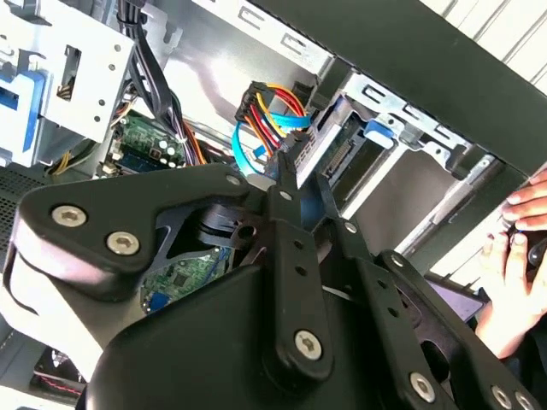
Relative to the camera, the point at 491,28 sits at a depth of 12 inches.
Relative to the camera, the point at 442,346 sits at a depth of 4 inches.
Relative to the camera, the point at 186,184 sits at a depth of 4 inches.
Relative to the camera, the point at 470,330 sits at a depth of 4 inches.
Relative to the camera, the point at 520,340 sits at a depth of 19 inches.
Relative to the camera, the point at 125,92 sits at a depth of 11 inches.
